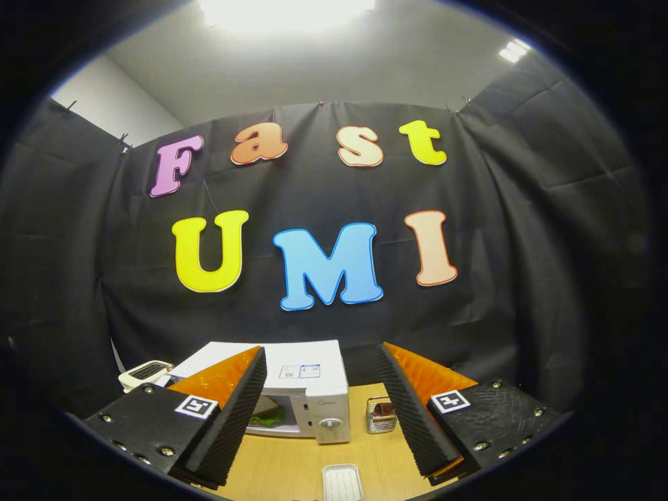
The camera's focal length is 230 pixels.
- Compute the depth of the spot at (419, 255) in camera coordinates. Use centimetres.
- The camera is 75.9 centimetres from the spot at (419, 255).
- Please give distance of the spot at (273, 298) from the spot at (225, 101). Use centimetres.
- Straight line: 210.8 centimetres.
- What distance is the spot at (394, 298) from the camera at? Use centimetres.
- It's about 73.8 centimetres away.
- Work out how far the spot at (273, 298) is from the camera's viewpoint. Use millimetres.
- Looks like 700 millimetres.
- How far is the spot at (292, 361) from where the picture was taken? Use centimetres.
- The spot at (292, 361) sits about 46.9 centimetres away.
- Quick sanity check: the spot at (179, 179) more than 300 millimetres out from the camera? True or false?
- true
